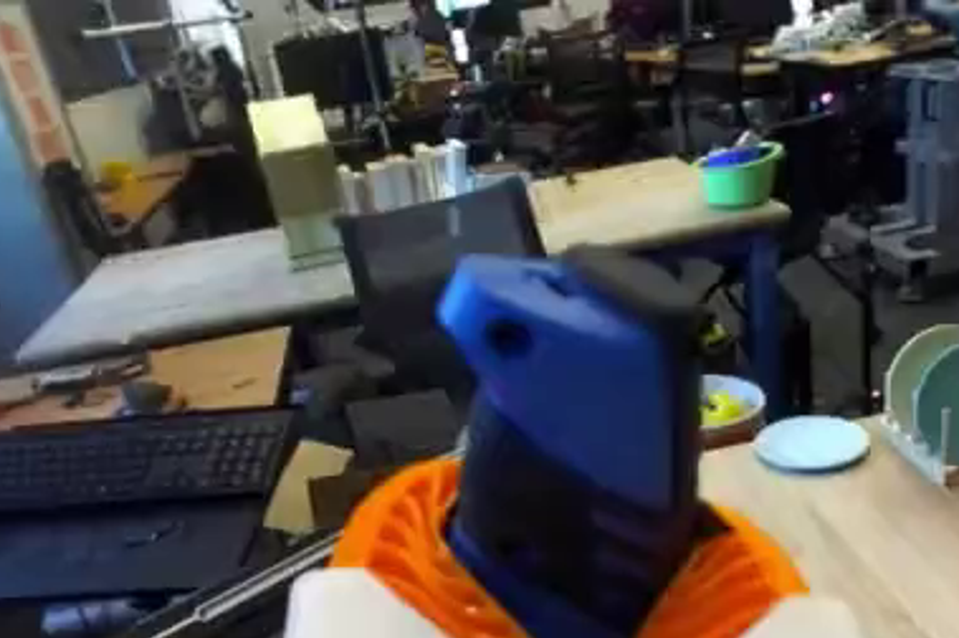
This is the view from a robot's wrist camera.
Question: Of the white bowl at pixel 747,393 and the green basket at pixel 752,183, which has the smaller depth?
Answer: The white bowl.

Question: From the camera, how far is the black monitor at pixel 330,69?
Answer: 4892 millimetres.

